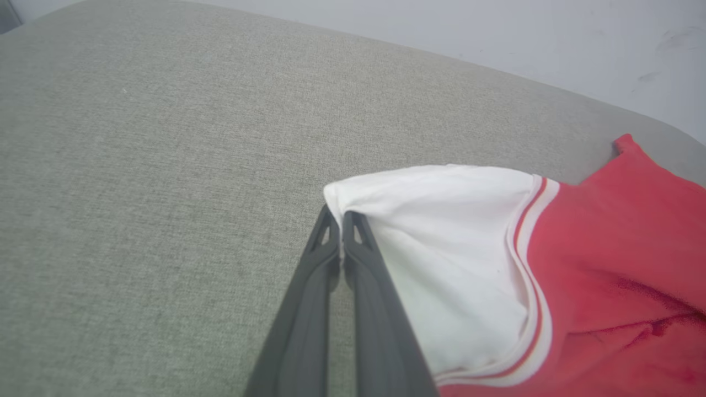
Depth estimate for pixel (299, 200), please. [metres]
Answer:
0.175 m.
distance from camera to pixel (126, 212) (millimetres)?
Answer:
149 mm.
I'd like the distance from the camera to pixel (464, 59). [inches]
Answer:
23.9 in.
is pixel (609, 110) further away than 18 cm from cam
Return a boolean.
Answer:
True
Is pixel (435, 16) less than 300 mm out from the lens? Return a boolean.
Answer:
False
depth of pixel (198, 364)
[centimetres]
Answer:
11.9 cm.
